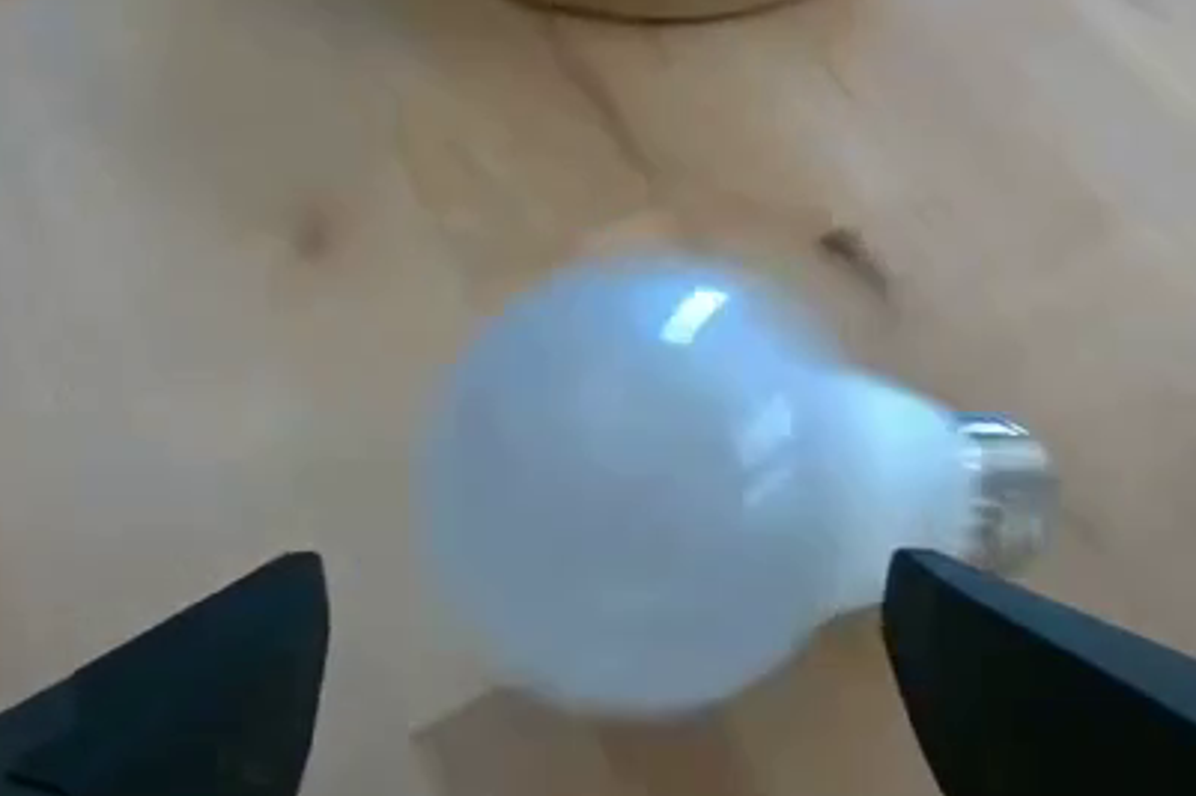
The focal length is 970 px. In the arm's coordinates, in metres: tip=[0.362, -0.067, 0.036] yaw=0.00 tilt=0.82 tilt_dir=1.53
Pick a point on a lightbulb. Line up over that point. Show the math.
Lightbulb: pixel (669, 532)
Spot straight below the gripper: (596, 638)
Gap right in the picture ≈ 0.009 m
Gap up in the picture ≈ 0.012 m
Picture right, in the arm's axes = (cos(yaw), sin(yaw)) = (cos(0.00), sin(0.00)) = (1.000, 0.000)
Picture up, in the arm's axes = (-sin(yaw), cos(yaw)) = (0.000, 1.000)
Move = gap right * picture right + gap up * picture up = 0.009 * (1.000, 0.000) + 0.012 * (0.000, 1.000) = (0.009, 0.012) m
Goal = tip + move = (0.362, -0.067) + (0.009, 0.012) = (0.371, -0.055) m
Distance to move = sqrt(0.009^2 + 0.012^2) = 0.015 m
Already lined up (within 0.02 m)? 0.015 < 0.02, so yes
